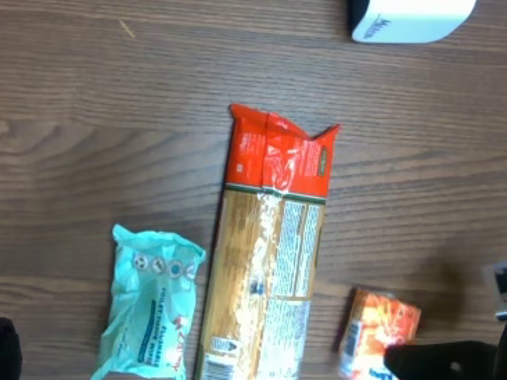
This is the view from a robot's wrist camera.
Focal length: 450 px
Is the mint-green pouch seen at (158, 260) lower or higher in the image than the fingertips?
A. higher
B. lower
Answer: A.
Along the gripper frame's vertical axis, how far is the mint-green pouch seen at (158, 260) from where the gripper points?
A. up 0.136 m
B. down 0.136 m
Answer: B.
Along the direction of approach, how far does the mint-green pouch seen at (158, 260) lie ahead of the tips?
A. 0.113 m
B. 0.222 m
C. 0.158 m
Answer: B.
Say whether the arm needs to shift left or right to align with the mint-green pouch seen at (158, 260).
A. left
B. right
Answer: A.
